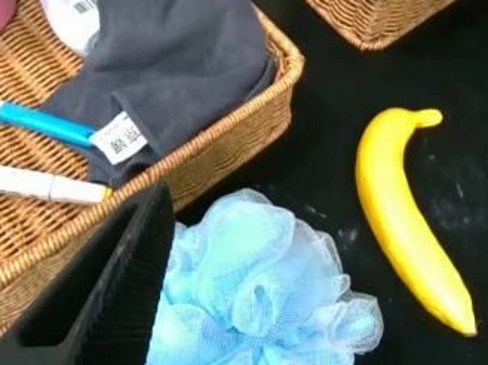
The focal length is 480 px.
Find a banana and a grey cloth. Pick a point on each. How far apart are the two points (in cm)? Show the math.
Banana: at (414, 251), depth ≈ 33.1 cm
Grey cloth: at (177, 66), depth ≈ 33.8 cm
Offset in the image plane ≈ 21.1 cm
Depth offset = 33.8 - 33.1 = 0.7 cm
Total distance = sqrt(offset in the image plane^2 + depth offset^2) = sqrt(21.1^2 + 0.7^2) = 21.1 cm
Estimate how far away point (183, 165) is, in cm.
30.1
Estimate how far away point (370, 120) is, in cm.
40.5
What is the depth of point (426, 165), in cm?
39.5
